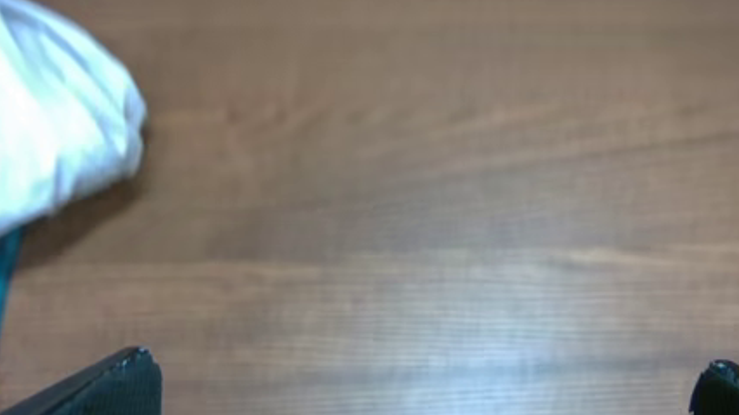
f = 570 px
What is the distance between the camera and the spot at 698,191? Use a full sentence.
The spot at 698,191 lies at roughly 389 mm from the camera.
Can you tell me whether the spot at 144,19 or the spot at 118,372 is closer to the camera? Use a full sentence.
The spot at 144,19 and the spot at 118,372 differ in depth, and the closer of them is the spot at 118,372.
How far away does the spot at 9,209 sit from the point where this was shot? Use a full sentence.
The distance between the lens and the spot at 9,209 is 315 mm.
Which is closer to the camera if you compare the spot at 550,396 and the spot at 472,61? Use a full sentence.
The nearer to the camera, of the spot at 550,396 and the spot at 472,61, is the spot at 550,396.
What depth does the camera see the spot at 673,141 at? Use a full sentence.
Seen from the camera, the spot at 673,141 lies at a depth of 410 mm.
